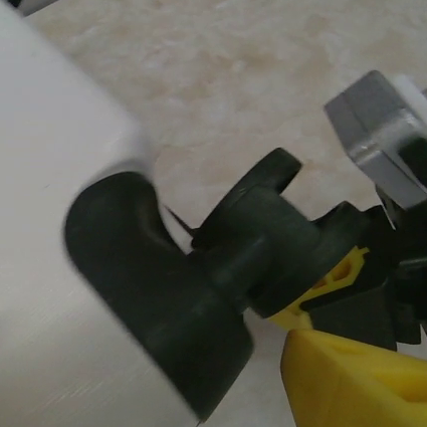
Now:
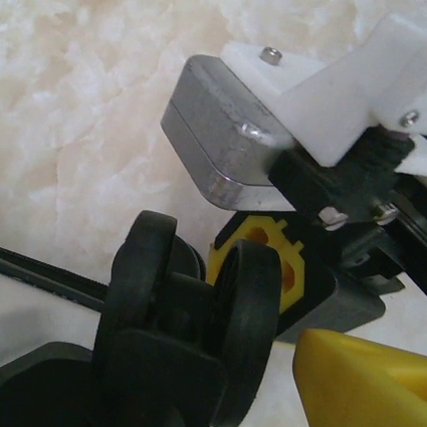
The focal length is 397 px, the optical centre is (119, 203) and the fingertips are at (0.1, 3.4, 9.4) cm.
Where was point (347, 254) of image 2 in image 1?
[403, 264]
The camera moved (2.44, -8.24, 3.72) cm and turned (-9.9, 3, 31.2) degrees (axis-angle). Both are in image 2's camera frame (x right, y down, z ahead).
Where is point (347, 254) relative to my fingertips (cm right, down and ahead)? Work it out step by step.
Same point in image 1: (403, 264)
Lens distortion: small
Corrected for the turn = (403, 264) rotated by (9.9, -3, -31.2) degrees = (352, 50)
Parallax in y = 50 - 254 = -204 px
Pixels from centre = 50 - 203 = -153 px
Depth = (focal length × move down - pixels from centre × move ahead) / parallax = (397 × (-8.24) - (-153) × 3.72) / (-204) = (-3271.28 - (-569.16)) / (-204) = -2702.12 / (-204) = 13.2 cm
Right of the camera = (x - centre x) × depth / focal length = (347 - 119) × 13.2 / 397 = 7.6 cm
Down from the camera = (y - centre y) × depth / focal length = (254 - 203) × 13.2 / 397 = 1.7 cm
From the fingertips = (right, down, depth) - fingertips = (7.6, 1.7, 13.2) - (0.1, 3.4, 9.4) = (7.5, -1.7, 3.8) cm
Between the fingers? no
